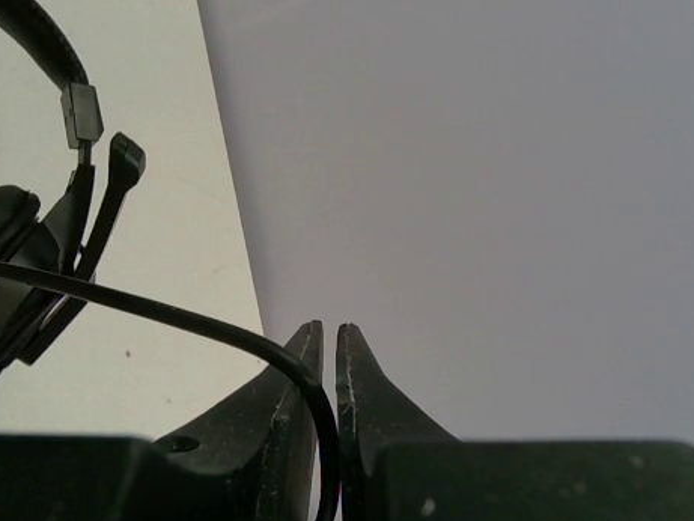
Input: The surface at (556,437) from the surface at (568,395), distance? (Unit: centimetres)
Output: Just about 5.1 centimetres.
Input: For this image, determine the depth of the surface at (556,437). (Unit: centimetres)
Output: It's 63.3 centimetres away.
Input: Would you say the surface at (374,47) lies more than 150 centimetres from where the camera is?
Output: no
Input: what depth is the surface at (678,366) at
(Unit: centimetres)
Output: 56.7 centimetres.
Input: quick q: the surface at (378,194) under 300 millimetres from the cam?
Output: no
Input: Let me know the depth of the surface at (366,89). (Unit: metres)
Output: Close to 0.678 metres.
